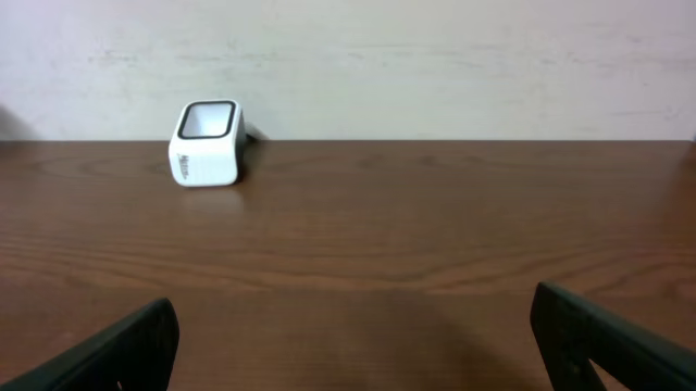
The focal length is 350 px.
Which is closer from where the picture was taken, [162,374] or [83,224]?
[162,374]

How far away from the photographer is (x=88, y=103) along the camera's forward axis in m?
0.59

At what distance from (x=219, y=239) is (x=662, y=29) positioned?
26.43 inches

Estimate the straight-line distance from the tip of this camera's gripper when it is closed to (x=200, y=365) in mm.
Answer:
216

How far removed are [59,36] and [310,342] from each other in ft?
2.01

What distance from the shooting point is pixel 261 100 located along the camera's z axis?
0.58 m

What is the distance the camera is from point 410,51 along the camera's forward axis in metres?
0.53

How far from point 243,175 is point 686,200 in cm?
57.5

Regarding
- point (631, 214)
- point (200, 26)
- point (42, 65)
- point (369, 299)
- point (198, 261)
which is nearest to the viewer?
point (369, 299)

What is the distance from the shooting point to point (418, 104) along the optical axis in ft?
1.88

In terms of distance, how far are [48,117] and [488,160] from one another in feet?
2.45

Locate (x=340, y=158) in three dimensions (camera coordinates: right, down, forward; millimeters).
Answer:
(-6, -56, 550)

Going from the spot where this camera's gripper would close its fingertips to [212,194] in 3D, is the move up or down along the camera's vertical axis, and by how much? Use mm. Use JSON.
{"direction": "up", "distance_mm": 34}

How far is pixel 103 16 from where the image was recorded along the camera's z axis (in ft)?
1.72

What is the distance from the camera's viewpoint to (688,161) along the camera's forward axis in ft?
1.72

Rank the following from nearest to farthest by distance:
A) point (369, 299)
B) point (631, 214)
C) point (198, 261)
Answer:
point (369, 299) → point (198, 261) → point (631, 214)

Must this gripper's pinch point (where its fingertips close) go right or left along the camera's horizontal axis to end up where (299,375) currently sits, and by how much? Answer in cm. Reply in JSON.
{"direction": "left", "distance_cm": 3.2}

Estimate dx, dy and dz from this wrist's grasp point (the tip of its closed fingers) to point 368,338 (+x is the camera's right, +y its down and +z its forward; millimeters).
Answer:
(18, 79, 181)

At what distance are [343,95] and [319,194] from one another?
19.6 cm

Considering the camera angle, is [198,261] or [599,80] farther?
[599,80]

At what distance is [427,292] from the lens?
12.38 inches

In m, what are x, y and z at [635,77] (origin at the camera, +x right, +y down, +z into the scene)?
(0.448, -0.179, 0.538)

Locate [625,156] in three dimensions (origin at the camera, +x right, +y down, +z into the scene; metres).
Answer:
(0.433, -0.057, 0.539)

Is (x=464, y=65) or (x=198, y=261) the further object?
(x=464, y=65)

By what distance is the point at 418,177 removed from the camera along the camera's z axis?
1.612 ft

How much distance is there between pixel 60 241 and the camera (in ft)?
1.26

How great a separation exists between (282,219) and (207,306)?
0.445 feet
